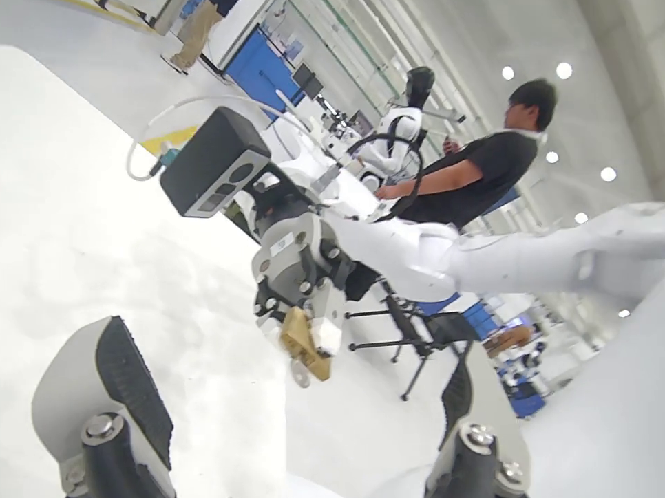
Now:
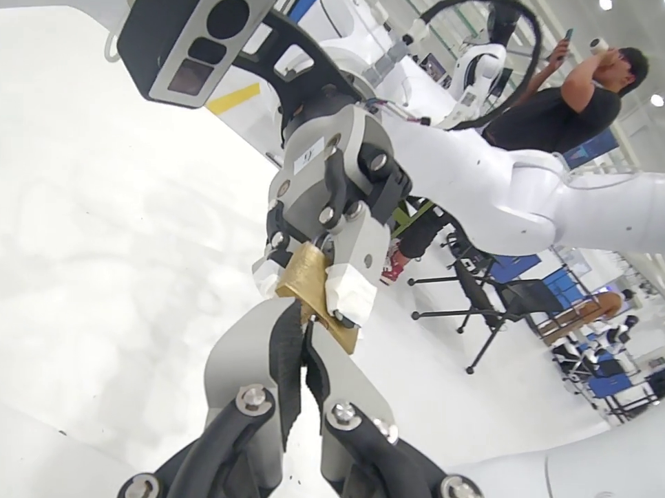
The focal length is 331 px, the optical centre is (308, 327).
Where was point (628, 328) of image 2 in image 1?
[539, 353]
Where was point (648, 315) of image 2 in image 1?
[555, 341]
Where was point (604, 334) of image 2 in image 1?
[519, 359]
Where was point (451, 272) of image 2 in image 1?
[384, 306]
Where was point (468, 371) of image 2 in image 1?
[403, 398]
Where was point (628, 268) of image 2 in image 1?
[535, 301]
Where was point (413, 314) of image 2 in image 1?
[350, 346]
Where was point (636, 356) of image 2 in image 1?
[549, 378]
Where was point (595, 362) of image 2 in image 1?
[513, 385]
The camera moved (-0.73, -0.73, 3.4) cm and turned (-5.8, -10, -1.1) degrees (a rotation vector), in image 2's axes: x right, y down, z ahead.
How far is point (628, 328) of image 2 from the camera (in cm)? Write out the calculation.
Same point in image 1: (539, 353)
Lens distortion: too large to triangulate
Estimated depth ~ 401.6 cm
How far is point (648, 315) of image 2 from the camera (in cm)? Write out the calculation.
Same point in image 1: (555, 341)
Lens distortion: too large to triangulate
Estimated depth ~ 389.9 cm
